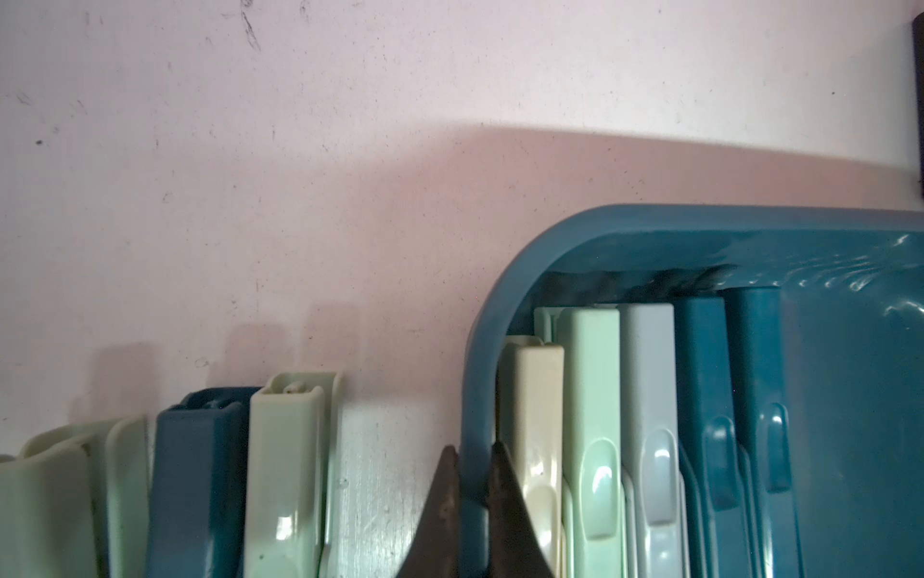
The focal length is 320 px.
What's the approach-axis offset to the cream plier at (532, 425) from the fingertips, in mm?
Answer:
21 millimeters
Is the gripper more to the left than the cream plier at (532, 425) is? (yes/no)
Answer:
yes
